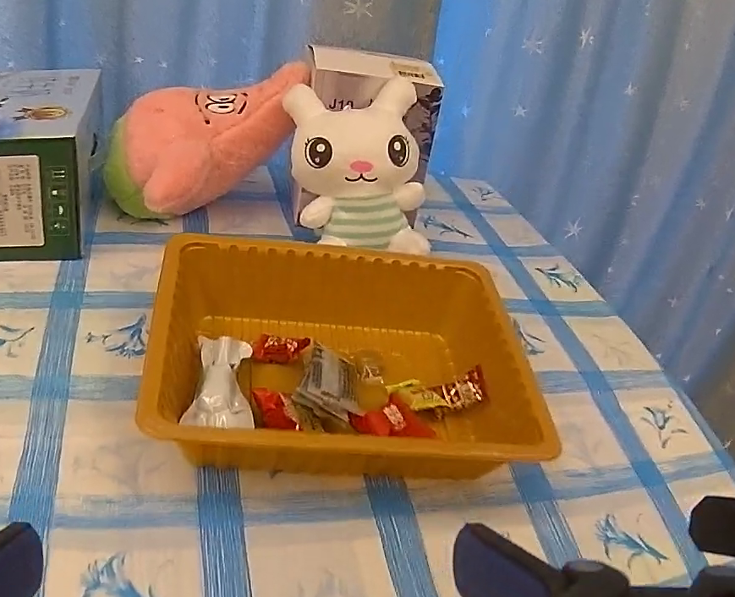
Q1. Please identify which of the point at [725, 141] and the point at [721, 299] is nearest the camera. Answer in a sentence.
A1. The nearer one is the point at [725, 141].

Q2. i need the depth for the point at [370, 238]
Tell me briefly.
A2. Maybe 61.2 centimetres.

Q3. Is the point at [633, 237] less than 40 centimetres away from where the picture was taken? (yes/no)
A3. No.

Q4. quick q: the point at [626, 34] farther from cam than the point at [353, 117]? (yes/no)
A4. Yes.

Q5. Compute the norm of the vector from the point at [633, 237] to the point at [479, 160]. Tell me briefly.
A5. roughly 27.5 centimetres

